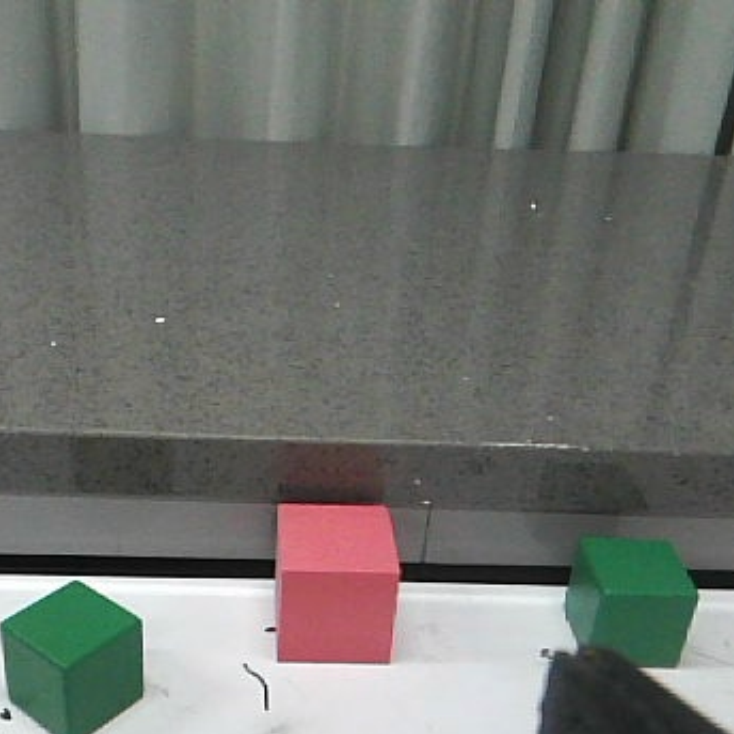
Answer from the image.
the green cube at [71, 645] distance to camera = 473 millimeters
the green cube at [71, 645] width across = 74 millimeters
